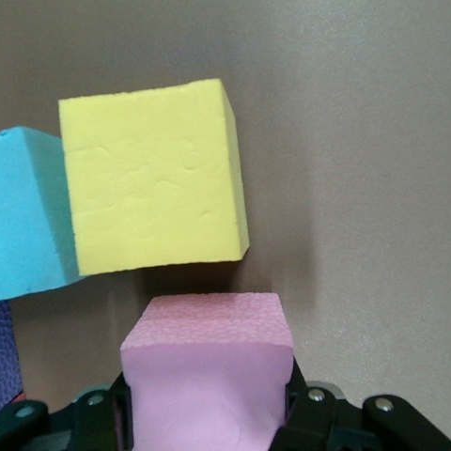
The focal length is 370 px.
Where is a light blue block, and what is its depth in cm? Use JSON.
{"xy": [4, 220], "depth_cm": 13.3}
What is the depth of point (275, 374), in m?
0.120
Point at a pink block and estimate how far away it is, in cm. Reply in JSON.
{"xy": [209, 357], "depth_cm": 11.9}
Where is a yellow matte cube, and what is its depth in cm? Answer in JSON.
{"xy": [154, 168], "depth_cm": 12.7}
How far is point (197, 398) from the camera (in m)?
0.119
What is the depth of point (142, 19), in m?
0.184
